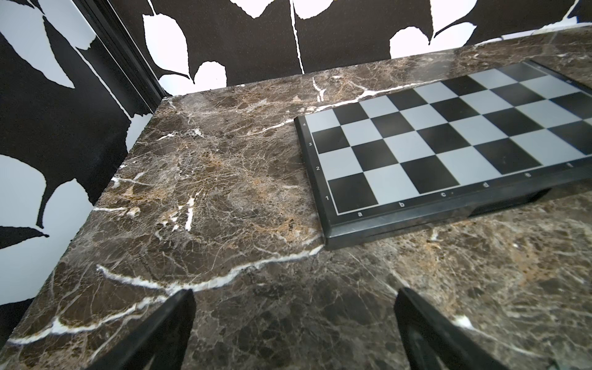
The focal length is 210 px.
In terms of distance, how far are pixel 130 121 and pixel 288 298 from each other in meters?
0.39

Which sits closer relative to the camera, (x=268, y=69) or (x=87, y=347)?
(x=87, y=347)

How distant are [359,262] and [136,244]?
211mm

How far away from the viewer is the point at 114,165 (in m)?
0.32

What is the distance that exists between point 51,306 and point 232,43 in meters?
0.39

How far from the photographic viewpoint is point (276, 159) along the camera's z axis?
0.24 m

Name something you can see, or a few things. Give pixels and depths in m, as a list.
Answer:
- chequered board (448, 135): 0.187 m

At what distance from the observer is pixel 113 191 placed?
25.6cm

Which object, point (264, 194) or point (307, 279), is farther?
point (264, 194)

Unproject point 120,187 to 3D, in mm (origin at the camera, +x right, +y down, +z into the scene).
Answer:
(-212, 10, 258)

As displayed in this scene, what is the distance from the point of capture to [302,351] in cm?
13.5

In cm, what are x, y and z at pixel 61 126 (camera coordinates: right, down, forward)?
(-28.9, -6.2, 26.1)

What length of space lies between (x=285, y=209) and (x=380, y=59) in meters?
0.34

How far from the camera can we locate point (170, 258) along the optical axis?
189mm

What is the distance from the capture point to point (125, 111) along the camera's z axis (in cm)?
35.4

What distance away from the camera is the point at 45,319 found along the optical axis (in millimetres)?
173

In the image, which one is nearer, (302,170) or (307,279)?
(307,279)

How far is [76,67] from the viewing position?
28.6 cm
